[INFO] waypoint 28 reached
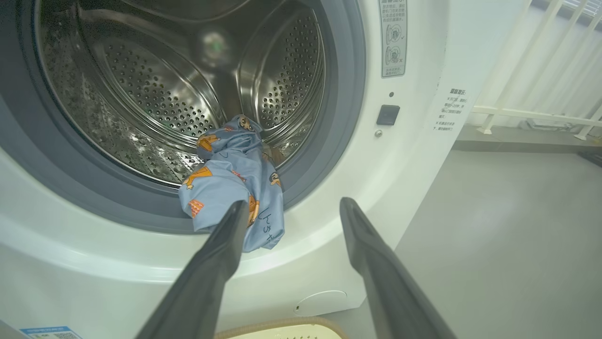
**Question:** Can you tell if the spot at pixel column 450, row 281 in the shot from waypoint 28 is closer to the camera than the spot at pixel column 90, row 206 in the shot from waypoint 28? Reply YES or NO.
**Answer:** NO

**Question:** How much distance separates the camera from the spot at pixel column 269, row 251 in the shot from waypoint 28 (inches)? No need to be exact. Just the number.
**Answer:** 13

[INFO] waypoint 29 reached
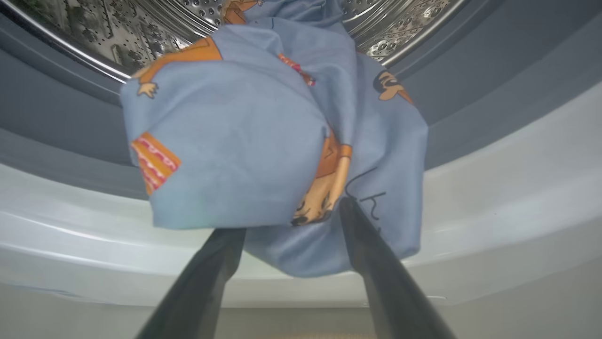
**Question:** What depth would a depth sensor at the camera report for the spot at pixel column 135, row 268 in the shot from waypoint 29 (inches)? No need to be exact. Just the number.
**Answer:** 6

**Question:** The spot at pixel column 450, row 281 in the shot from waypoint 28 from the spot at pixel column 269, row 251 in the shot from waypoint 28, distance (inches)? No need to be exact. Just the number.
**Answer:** 20

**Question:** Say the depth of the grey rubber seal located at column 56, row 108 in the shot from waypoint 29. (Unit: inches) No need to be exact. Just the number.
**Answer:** 4

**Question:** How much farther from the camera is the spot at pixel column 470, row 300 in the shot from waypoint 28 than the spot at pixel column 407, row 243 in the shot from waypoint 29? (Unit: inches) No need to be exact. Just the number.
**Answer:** 17

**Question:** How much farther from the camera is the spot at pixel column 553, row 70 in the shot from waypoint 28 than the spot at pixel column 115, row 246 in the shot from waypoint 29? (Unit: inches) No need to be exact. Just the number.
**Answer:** 44

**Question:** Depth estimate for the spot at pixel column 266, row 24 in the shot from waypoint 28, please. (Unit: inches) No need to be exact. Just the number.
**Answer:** 16

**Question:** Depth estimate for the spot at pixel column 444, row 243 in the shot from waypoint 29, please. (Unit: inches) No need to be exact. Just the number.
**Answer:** 5

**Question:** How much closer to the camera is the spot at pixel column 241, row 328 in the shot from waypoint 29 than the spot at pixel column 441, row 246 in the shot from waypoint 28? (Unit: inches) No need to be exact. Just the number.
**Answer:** 16

